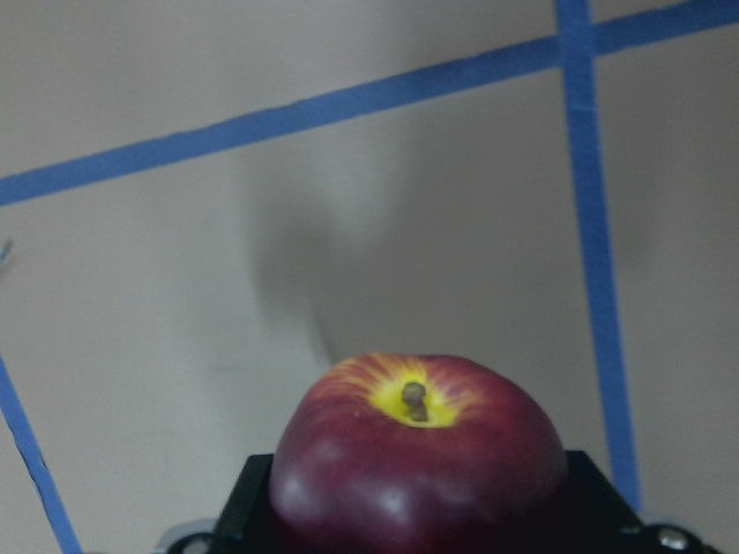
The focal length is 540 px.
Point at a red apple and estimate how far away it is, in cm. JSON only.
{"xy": [413, 455], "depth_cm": 11.2}
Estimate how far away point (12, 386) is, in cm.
21.9
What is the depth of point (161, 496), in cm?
22.8
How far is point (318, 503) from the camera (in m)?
0.113
